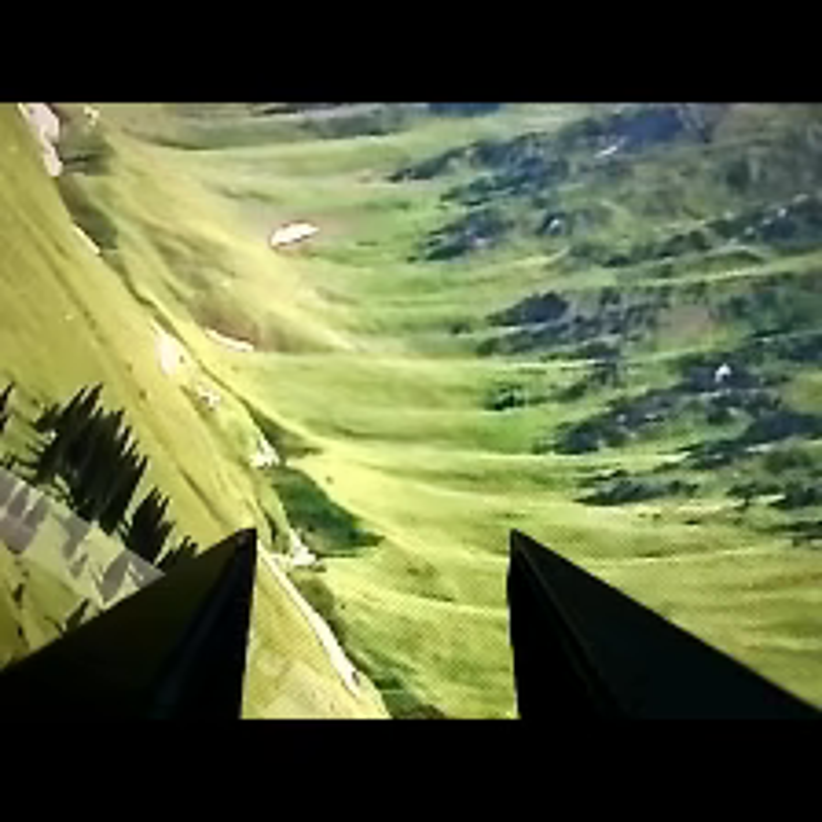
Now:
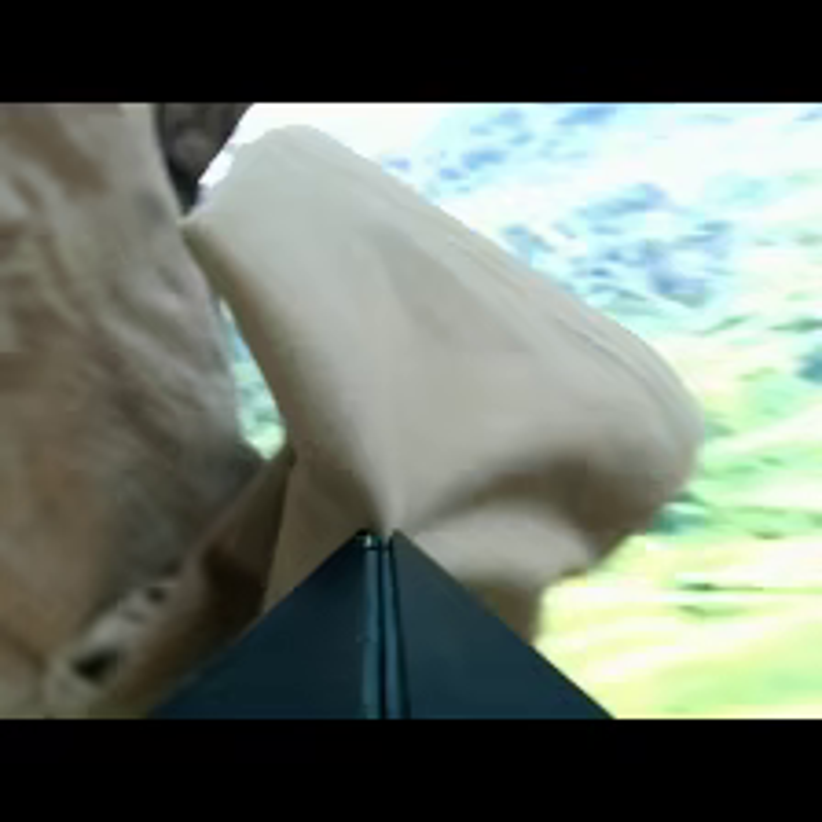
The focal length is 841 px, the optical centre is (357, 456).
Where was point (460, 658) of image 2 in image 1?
on the gripper
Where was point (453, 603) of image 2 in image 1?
on the gripper
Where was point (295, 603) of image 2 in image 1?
on the gripper
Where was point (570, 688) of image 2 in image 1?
on the gripper
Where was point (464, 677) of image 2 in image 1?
on the gripper
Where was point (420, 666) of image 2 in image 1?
on the gripper
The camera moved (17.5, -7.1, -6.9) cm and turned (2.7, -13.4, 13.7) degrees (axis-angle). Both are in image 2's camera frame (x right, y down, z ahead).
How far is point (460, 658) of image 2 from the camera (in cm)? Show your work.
Same point in image 1: it moves with the camera, so can't triangulate
Depth: about 11.2 cm
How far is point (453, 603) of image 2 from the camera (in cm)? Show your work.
Same point in image 1: it moves with the camera, so can't triangulate
Depth: about 13.0 cm
